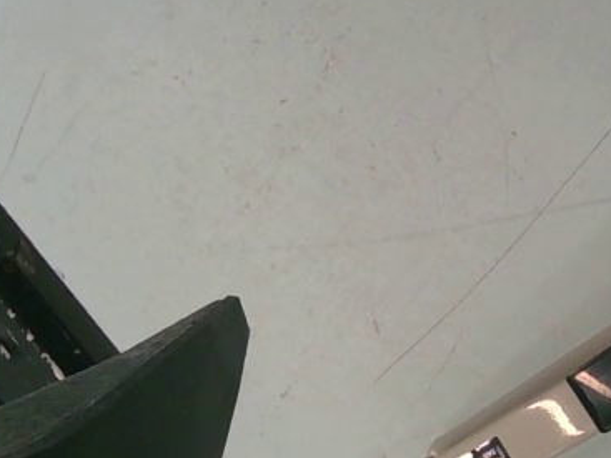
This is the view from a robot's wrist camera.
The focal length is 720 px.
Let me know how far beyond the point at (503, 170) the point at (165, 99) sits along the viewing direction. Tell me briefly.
It's 8.2cm farther away.
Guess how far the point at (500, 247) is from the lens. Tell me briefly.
It's roughly 32.0cm from the lens.
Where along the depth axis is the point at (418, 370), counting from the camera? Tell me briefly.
Somewhere near 33.4cm.
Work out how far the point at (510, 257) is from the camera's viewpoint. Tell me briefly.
31.8cm or so.
